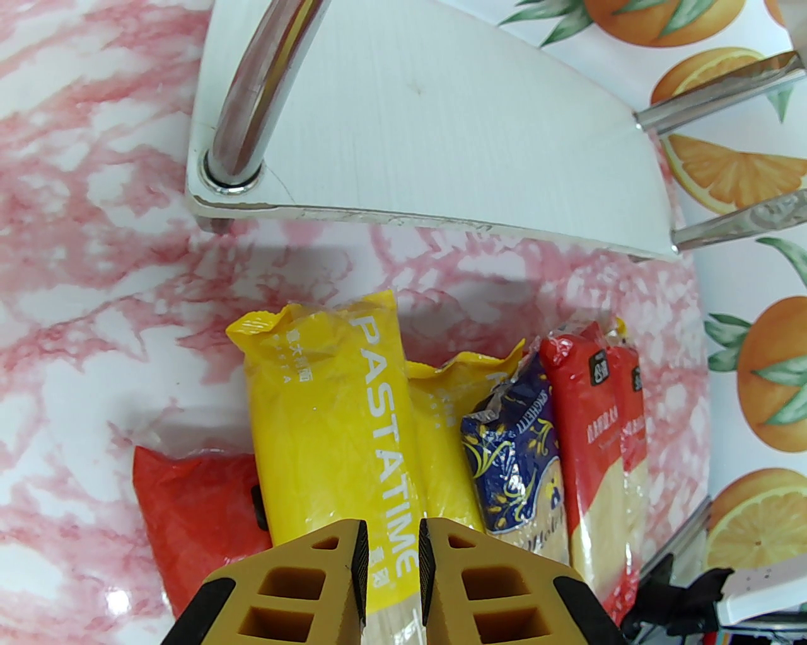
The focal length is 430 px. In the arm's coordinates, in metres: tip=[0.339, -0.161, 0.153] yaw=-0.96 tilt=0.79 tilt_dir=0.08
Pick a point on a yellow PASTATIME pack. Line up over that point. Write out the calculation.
Yellow PASTATIME pack: at (328, 428)
Going straight down, the gripper lands at: (277, 470)
Offset right in the image ~ 0.020 m
Offset up in the image ~ 0.018 m
Image right, in the arm's axes = (cos(yaw), sin(yaw)) = (cos(-0.96), sin(-0.96)) = (0.574, -0.819)
Image up, in the arm's axes = (-sin(yaw), cos(yaw)) = (0.819, 0.574)
Move = offset right * image right + offset up * image up = 0.020 * (0.574, -0.819) + 0.018 * (0.819, 0.574) = (0.026, -0.006) m
Goal = tip + move = (0.339, -0.161) + (0.026, -0.006) = (0.365, -0.167) m
Length of the move = sqrt(0.026**2 + (-0.006)**2) = 0.027 m
Lined up before moving (within 0.02 m)? 0.027 >= 0.02, so no
